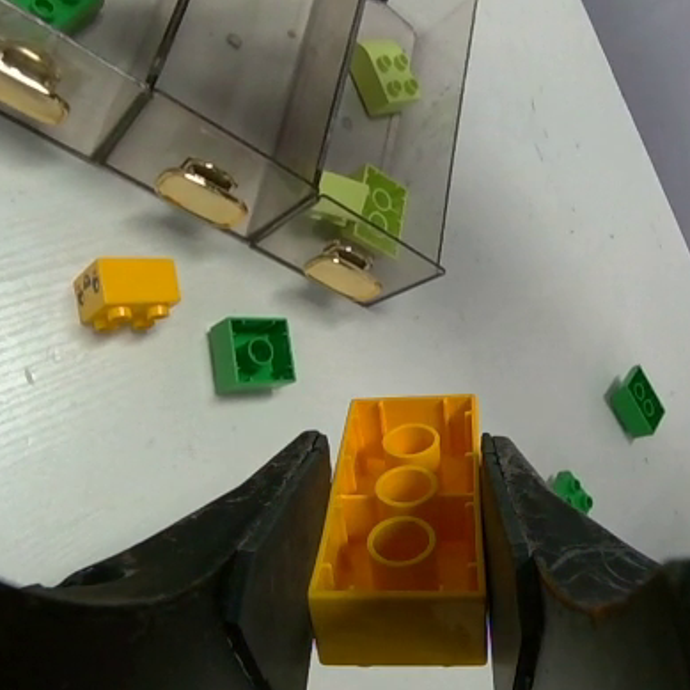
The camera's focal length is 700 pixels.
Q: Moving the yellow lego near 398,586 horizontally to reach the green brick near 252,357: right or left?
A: left
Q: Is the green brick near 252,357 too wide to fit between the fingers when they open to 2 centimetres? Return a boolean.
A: True
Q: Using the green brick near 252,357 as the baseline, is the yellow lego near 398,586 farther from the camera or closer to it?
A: closer
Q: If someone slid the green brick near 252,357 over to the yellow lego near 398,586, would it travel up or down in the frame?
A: down
